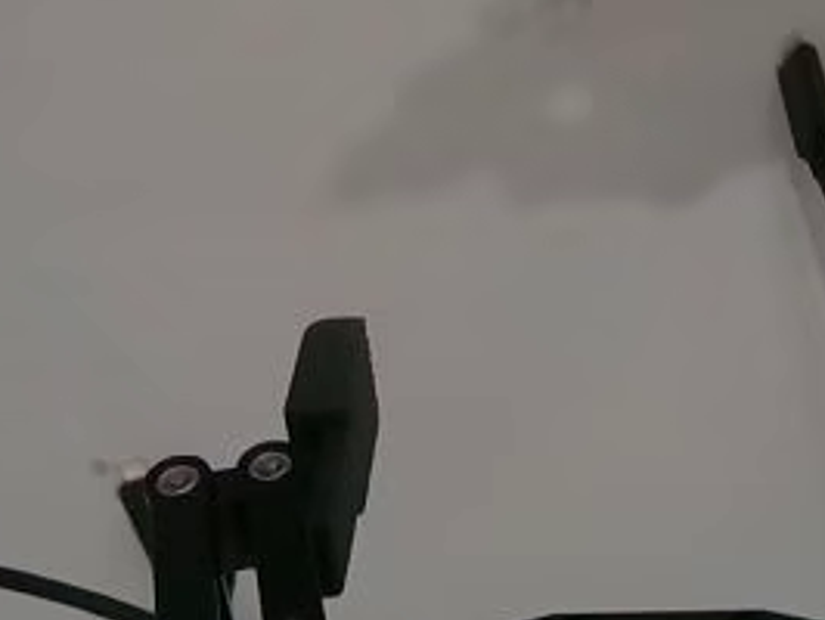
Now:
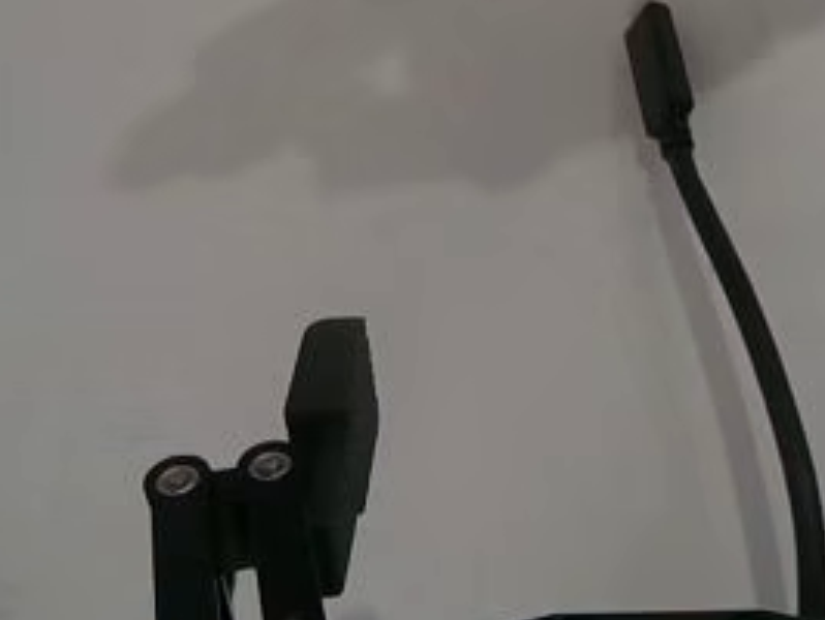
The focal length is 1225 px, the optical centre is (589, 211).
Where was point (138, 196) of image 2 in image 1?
[353, 210]
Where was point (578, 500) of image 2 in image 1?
[740, 469]
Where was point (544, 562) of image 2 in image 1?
[712, 520]
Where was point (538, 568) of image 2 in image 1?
[706, 525]
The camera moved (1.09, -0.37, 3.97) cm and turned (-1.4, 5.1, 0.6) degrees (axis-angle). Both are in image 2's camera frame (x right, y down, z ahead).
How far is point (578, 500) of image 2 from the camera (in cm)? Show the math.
Same point in image 1: (740, 469)
Lens distortion: small
With the camera's turn undone = (740, 469) rotated by (1.4, -5.1, -0.6) degrees = (632, 435)
Shift in y = 435 − 500 = -65 px
Pixels from centre = 435 − 211 = 224 px
Depth = (focal length × move down − pixels from centre × move ahead) / shift = (1225 × (-0.37) − 224 × 3.97) / (-65) = (-453.25 − 889.28) / (-65) = -1342.53 / (-65) = 20.7 cm
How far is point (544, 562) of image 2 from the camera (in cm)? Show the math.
Same point in image 1: (712, 520)
Lens distortion: small
With the camera's turn undone = (712, 520) rotated by (1.4, -5.1, -0.6) degrees = (605, 486)
Shift in y = 486 − 562 = -76 px
Pixels from centre = 486 − 211 = 275 px
Depth = (focal length × move down − pixels from centre × move ahead) / shift = (1225 × (-0.37) − 275 × 3.97) / (-76) = (-453.25 − 1091.75) / (-76) = -1545 / (-76) = 20.3 cm
